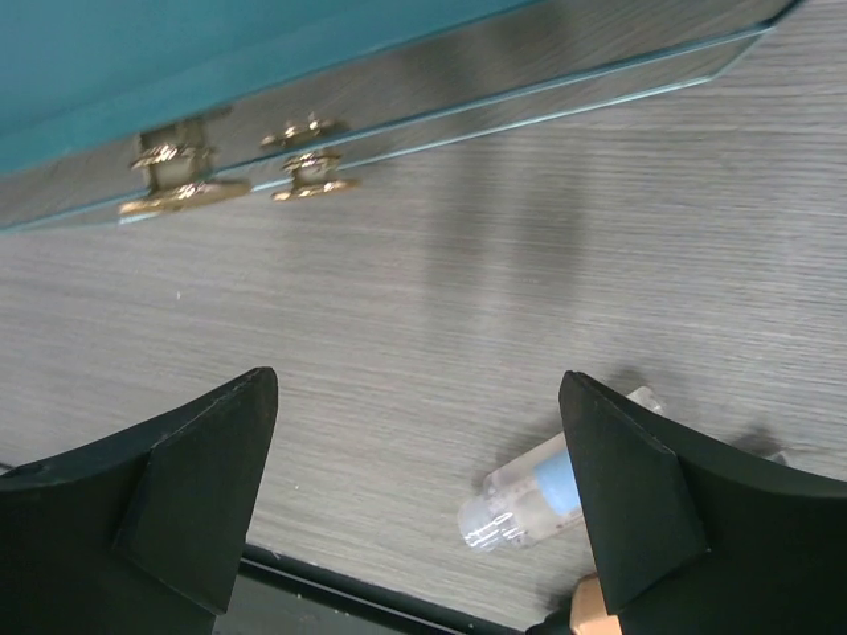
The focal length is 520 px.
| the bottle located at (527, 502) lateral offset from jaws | 0.05 m right |
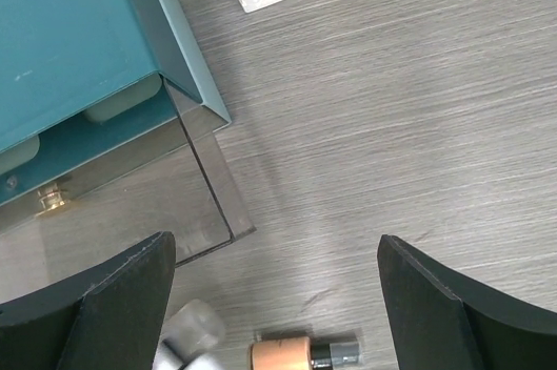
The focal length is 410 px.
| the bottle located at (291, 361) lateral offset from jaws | 0.01 m right |
